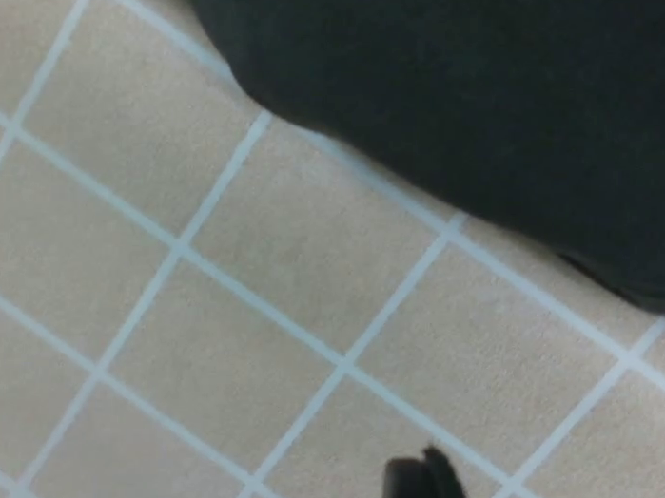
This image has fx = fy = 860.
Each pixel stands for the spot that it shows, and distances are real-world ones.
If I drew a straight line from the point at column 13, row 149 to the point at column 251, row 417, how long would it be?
3.2 inches or so.
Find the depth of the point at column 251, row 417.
The point at column 251, row 417 sits about 7.8 inches away.
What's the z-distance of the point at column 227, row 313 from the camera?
I'd say 7.6 inches.
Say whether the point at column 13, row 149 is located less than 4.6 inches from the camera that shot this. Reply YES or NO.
NO
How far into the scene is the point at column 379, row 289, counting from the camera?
About 7.4 inches from the camera.
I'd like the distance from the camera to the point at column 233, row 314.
Roughly 7.6 inches from the viewpoint.
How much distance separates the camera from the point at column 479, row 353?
7.3 inches.
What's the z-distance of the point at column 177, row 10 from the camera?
Around 7.2 inches.
